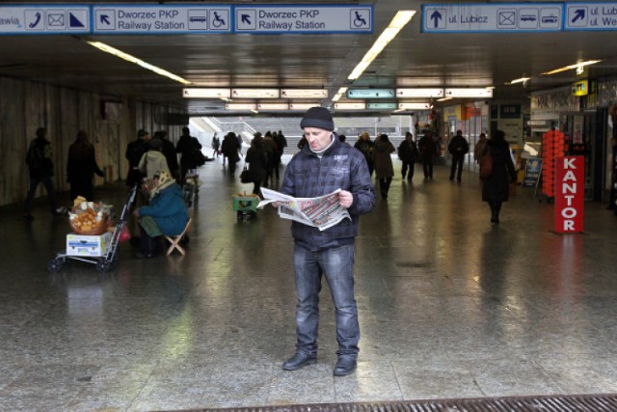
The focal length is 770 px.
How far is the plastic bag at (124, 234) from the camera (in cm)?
953.9
